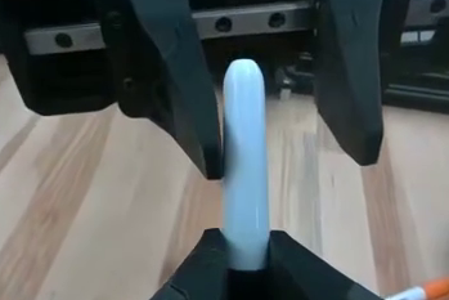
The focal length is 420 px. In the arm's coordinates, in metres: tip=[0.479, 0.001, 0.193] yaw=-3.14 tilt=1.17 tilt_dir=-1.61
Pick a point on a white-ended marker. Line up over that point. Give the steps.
White-ended marker: pixel (242, 151)
Spot straight below the gripper: (246, 244)
Offset right in the picture ≈ -0.004 m
Offset up in the picture ≈ 0.012 m
Picture right, in the arm's axes = (cos(yaw), sin(yaw)) = (cos(-3.14), sin(-3.14)) = (-1.000, -0.002)
Picture up, in the arm's axes = (-sin(yaw), cos(yaw)) = (0.002, -1.000)
Move = offset right × picture right + offset up × picture up = -0.004 × (-1.000, -0.002) + 0.012 × (0.002, -1.000) = (0.004, -0.012) m
Target = tip + move = (0.479, 0.001) + (0.004, -0.012) = (0.483, -0.011) m
Length of the move = √(0.004² + (-0.012)²) = 0.013 m
Lined up already (within 0.02 m)? 0.013 < 0.02, so yes
